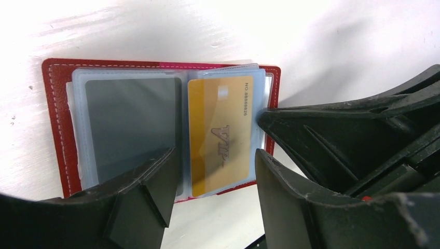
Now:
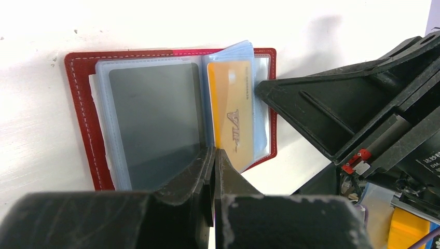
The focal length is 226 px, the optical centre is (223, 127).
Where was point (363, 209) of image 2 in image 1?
hidden
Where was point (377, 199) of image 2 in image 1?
hidden
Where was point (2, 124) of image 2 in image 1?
out of view
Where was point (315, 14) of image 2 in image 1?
[318, 15]
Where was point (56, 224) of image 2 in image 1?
on the gripper
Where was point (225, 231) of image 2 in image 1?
on the gripper
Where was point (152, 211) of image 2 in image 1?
on the gripper
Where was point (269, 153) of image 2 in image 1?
hidden
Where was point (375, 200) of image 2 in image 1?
hidden
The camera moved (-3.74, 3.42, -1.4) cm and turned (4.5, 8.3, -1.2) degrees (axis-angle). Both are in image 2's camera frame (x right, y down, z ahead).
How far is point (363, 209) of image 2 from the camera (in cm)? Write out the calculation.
Match in image 1: hidden, so can't triangulate
Depth by eye ≈ 44.5 cm
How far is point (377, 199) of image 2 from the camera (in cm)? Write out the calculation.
Match in image 1: hidden, so can't triangulate
Depth by eye ≈ 52.2 cm
